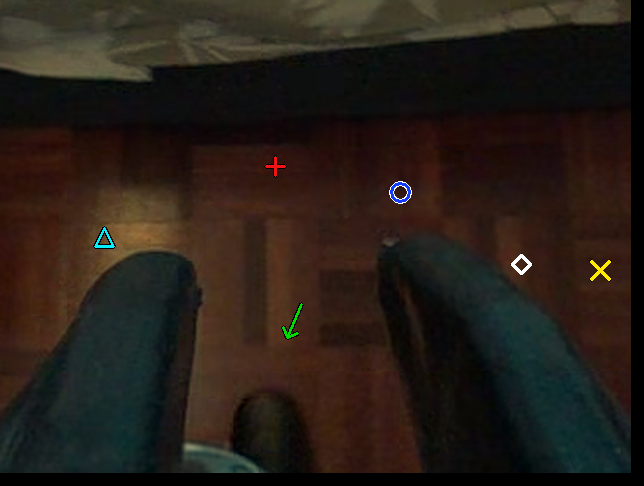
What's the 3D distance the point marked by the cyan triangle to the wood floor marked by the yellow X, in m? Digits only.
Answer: 0.509
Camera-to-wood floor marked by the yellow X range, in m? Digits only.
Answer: 0.719
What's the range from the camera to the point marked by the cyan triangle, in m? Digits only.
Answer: 0.709
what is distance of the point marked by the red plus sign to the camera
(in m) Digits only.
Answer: 0.712
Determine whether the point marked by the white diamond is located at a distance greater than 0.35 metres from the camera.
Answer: yes
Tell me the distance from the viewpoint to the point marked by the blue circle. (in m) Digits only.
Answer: 0.715
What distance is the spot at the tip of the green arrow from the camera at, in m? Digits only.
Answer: 0.700
